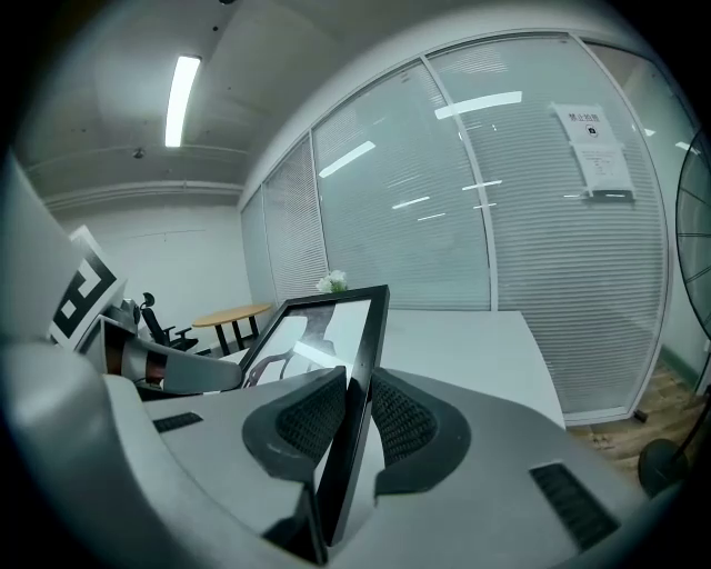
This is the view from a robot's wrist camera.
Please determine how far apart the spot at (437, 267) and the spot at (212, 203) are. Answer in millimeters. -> 3611 millimeters
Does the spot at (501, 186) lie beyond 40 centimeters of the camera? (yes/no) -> yes
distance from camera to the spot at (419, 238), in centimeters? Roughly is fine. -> 85 centimeters
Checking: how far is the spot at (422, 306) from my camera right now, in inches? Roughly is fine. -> 35 inches
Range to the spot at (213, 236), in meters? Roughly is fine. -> 2.32 meters
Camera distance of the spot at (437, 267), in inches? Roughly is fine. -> 32 inches
